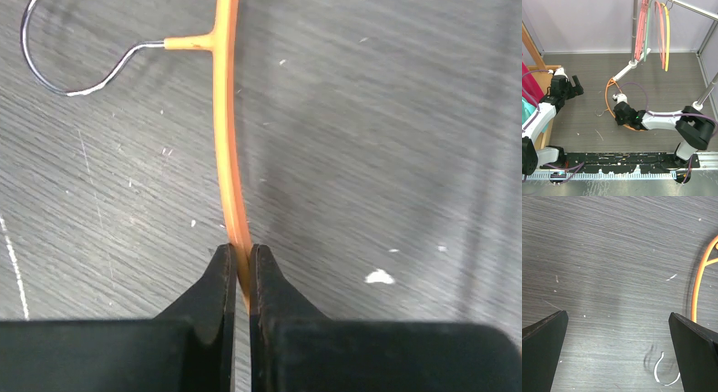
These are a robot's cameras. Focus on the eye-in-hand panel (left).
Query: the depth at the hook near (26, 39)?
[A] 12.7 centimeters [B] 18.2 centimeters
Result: [B]
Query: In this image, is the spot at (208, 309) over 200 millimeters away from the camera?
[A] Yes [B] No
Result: [B]
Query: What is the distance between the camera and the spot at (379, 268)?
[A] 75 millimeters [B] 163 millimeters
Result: [B]
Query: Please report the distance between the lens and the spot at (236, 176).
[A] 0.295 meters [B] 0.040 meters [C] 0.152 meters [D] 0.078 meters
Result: [C]
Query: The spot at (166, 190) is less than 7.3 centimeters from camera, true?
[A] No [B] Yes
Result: [A]
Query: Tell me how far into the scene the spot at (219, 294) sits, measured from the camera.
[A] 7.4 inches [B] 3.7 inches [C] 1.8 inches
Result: [B]
